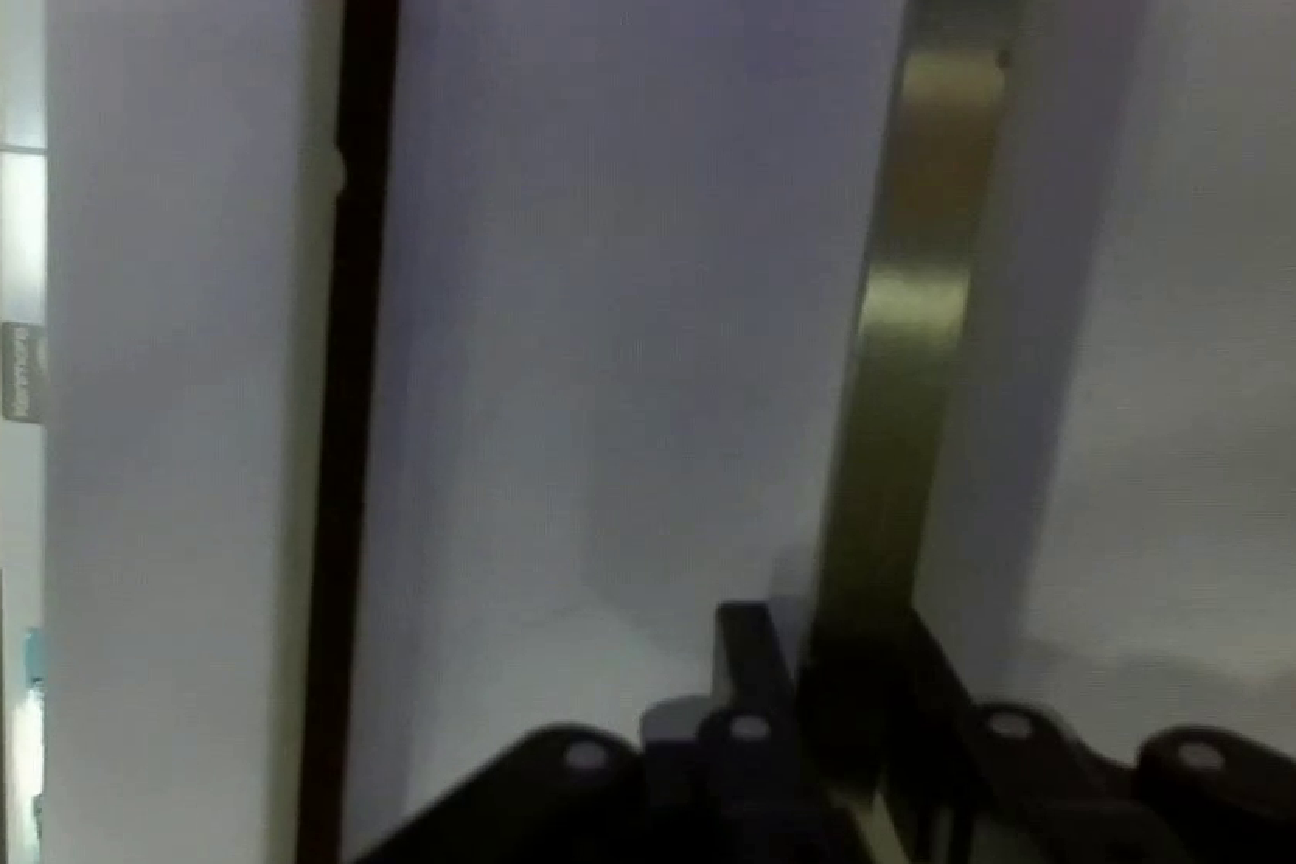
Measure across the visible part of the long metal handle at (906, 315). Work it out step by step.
Physical size ≈ 1.3 cm
Opposite edges: (860, 306), (962, 326)
Size in the image = √((962 - 860)² + (326 - 306)²) = 104 px
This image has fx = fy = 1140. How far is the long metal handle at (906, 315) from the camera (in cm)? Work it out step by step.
Distance = focal length × physical size / size in the image = 1140 × 1.3 / 104 = 14.2 cm
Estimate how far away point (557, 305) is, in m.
0.163
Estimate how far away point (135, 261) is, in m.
0.152
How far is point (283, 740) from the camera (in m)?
0.164
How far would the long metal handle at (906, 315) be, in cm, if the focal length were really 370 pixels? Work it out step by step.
Distance = focal length × physical size / size in the image = 370 × 1.3 / 104 = 4.6 cm
